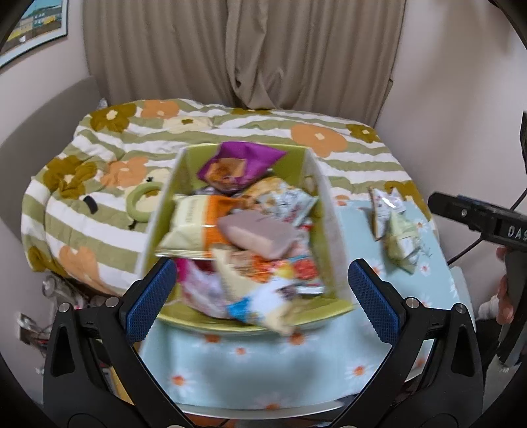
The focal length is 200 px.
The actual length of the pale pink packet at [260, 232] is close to 103 millimeters.
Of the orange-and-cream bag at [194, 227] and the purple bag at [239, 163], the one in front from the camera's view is the orange-and-cream bag.
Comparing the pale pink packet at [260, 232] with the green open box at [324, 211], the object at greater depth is the green open box.
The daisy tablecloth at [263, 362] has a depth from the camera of 243 millimeters.
